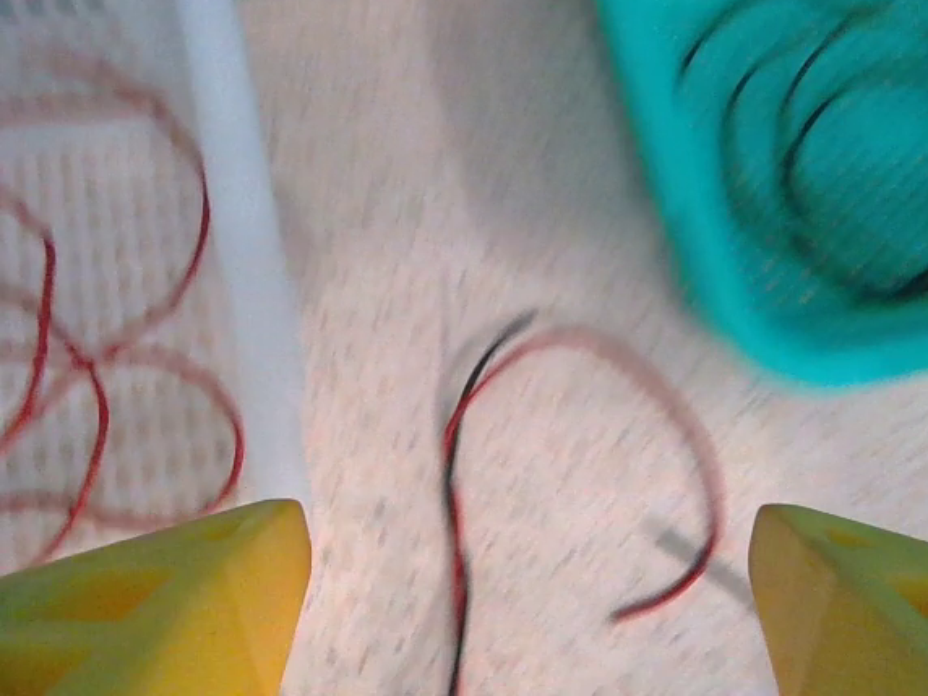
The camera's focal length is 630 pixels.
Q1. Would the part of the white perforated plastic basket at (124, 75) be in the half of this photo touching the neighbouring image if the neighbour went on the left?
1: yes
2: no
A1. 1: yes

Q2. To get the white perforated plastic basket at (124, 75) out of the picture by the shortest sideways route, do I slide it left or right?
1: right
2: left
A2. 2: left

